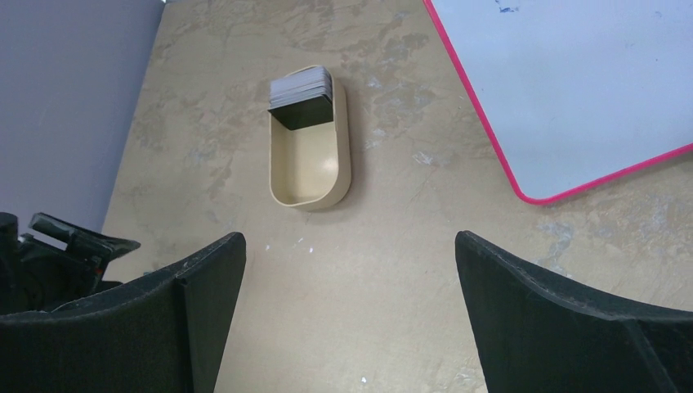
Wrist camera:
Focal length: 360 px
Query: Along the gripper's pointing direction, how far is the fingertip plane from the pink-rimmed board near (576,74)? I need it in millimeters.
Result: 180 millimeters
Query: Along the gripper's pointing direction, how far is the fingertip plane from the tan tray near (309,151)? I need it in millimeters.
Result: 282 millimeters
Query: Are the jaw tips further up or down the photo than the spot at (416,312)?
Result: Up
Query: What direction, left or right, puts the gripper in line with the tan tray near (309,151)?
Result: Left
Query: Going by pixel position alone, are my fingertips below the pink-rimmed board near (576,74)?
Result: Yes
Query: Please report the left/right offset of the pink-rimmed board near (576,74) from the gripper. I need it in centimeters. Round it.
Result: Right 18 centimeters
